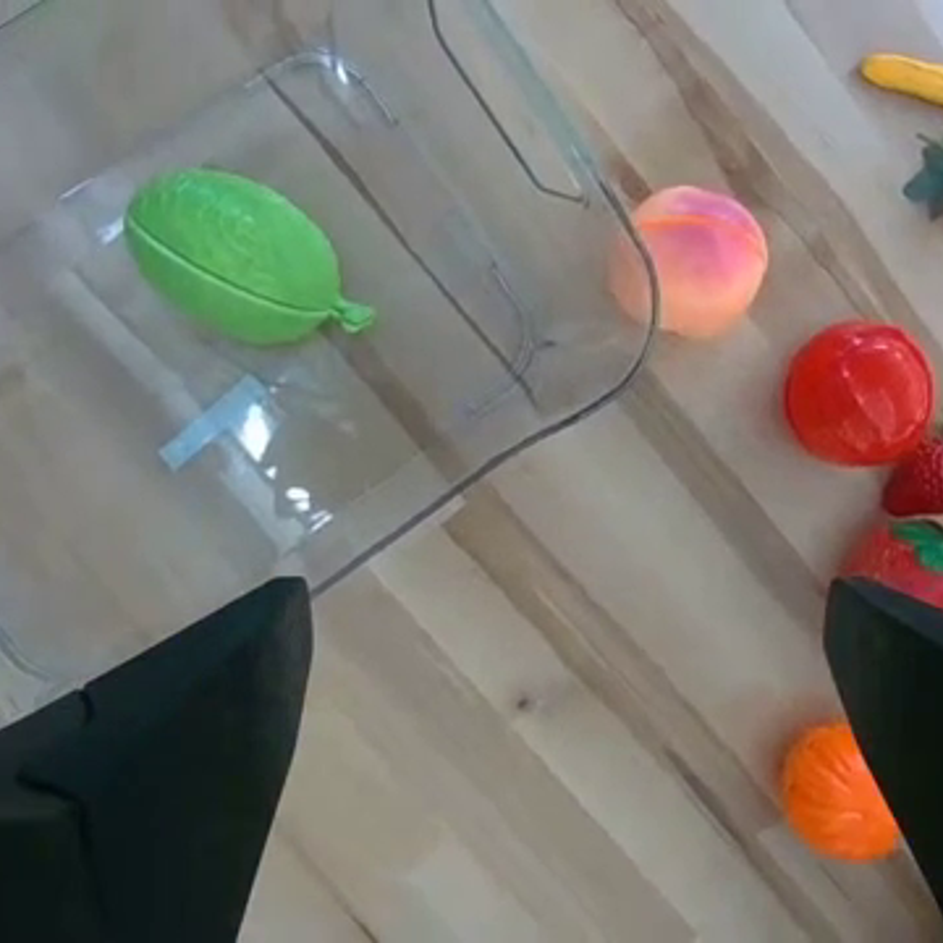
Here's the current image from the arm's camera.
Estimate the sideways and vertical offset of the pink-orange peach at column 705, row 239 from the gripper's line of sight. (in meters) Reply in plain English.

Move the gripper 0.055 m right and 0.027 m up.

Could you tell me how far to the left or right the red tomato at column 863, row 381 is from the fingers in meters? Reply in plain English.

Close to 0.115 m right.

What is the remaining forward travel for the fingers to reach the red tomato at column 863, row 381 in meters? Reply in plain English.

0.201 m.

Advance the TCP 0.11 m along its approach direction: would it remain short of the pink-orange peach at column 705, row 239? Write 1 for yes and 0 for no.

1

